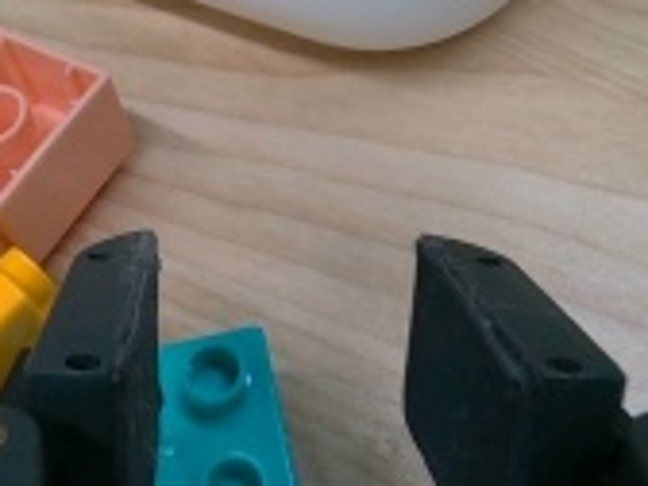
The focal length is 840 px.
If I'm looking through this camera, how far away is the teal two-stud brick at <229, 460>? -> approx. 4.3 in
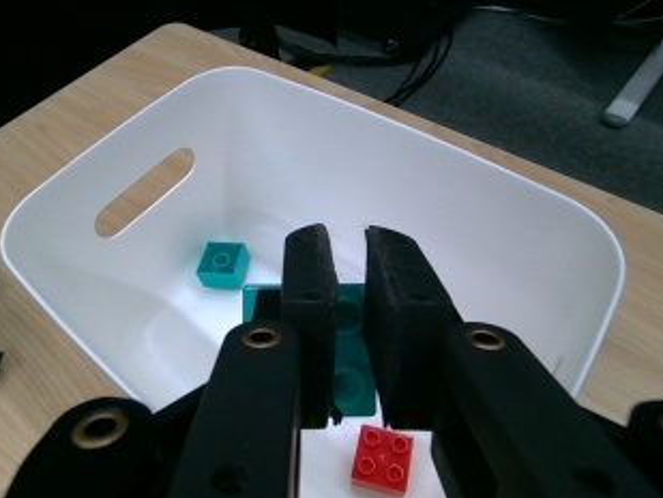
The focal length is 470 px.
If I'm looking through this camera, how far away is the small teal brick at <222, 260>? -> approx. 14.0 in
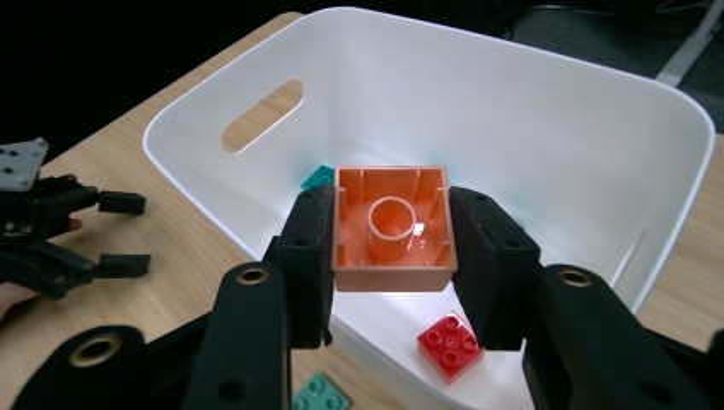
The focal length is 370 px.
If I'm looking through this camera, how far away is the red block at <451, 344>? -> approx. 9.4 in
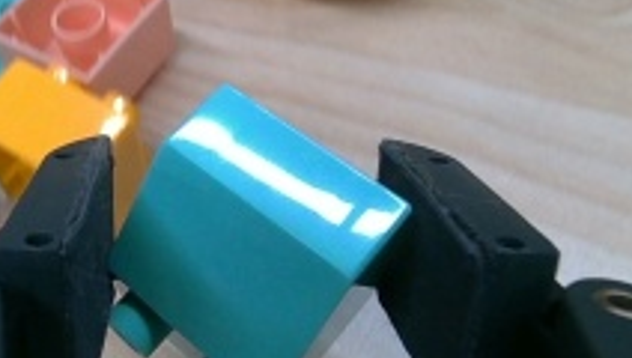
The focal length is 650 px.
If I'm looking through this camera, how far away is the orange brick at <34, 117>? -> approx. 4.7 in
